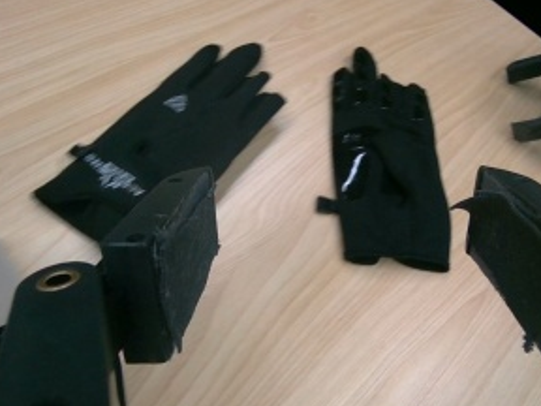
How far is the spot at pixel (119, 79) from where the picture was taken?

35 cm.

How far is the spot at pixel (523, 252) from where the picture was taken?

8 cm.

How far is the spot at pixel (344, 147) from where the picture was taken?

34 cm.

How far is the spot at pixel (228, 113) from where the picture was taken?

32 cm.

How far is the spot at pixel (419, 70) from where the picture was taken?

41 cm.

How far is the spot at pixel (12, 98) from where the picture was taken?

33 cm.

